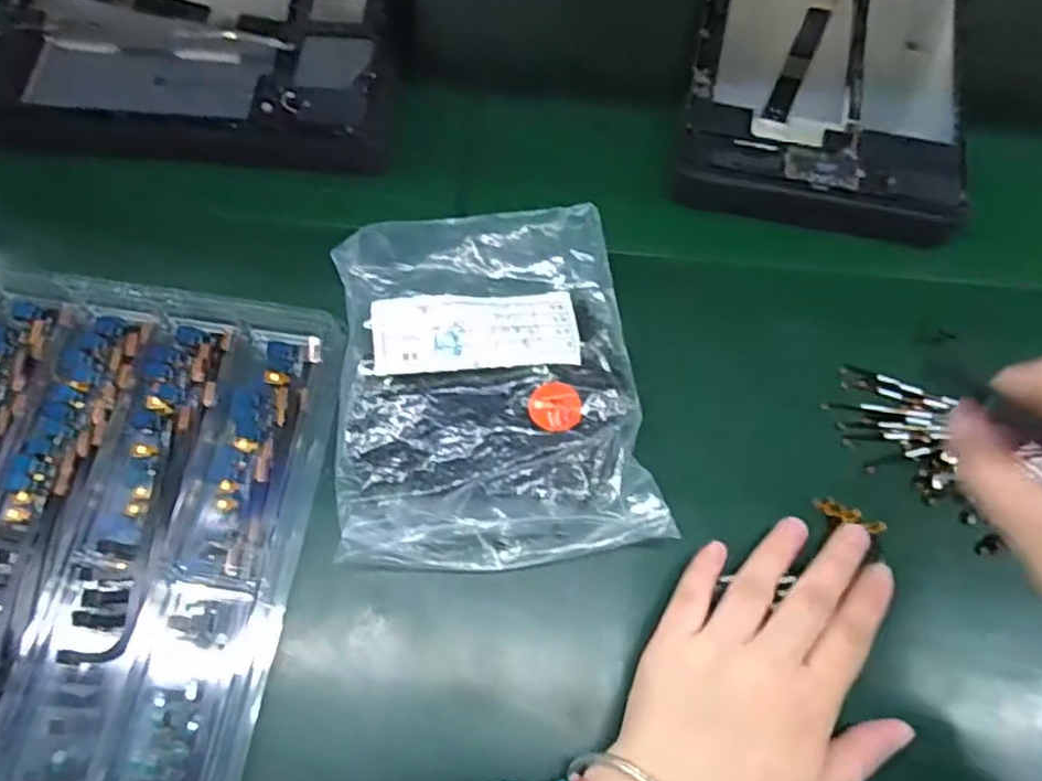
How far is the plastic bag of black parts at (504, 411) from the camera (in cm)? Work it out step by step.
Endpoints: (504, 213), (504, 572)
True size ≈ 16.9 cm
Size in pixels = 572 − 213 = 359 px
Focal length ≈ 710 px
Distance = focal length × true size / size in pixels = 710 × 16.9 / 359 = 33.4 cm
